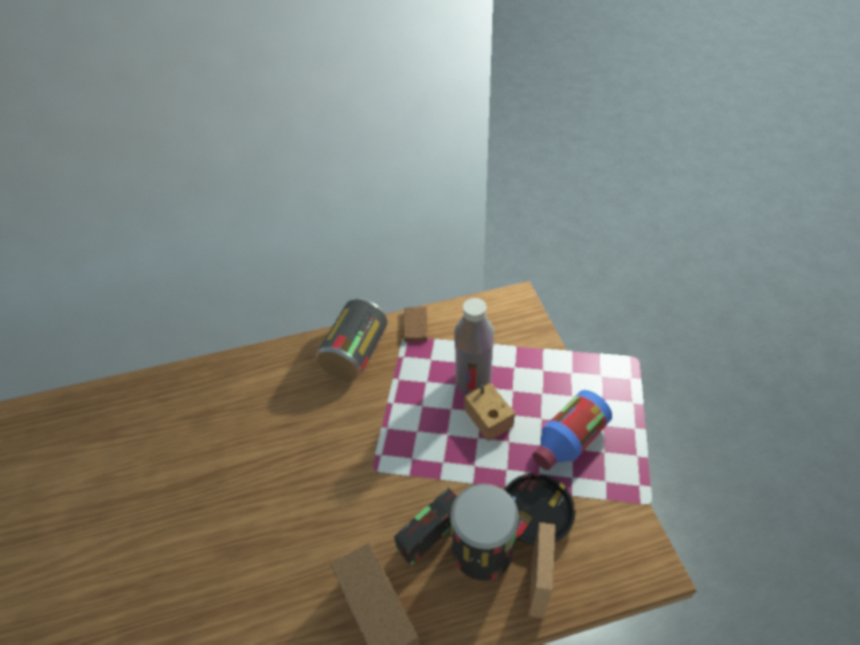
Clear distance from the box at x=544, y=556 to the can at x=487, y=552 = 0.9 inches
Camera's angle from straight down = 41°
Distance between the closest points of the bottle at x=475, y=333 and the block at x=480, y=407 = 0.4 inches
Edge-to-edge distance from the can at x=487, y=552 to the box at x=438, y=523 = 0.4 inches
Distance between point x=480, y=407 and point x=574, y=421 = 5.1 inches
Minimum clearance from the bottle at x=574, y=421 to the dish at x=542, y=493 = 0.2 inches
